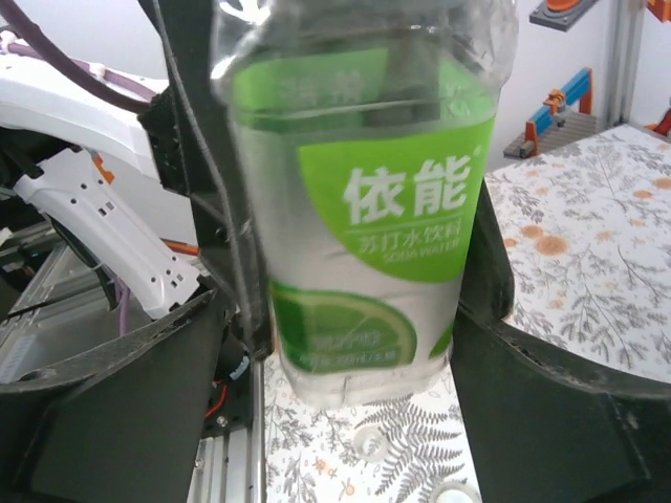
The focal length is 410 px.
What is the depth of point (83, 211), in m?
0.419
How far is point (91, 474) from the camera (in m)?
0.071
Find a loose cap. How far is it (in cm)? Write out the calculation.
Pixel: (370, 445)
Opposite edges: (360, 428), (381, 460)
Span in the image = √((381 - 360)² + (460 - 428)²) = 38 px
Real span ≈ 4.0 cm
Depth = focal length · real span / span in the image = 410 · 4.0 / 38 = 43.2 cm
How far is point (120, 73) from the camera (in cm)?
31.0
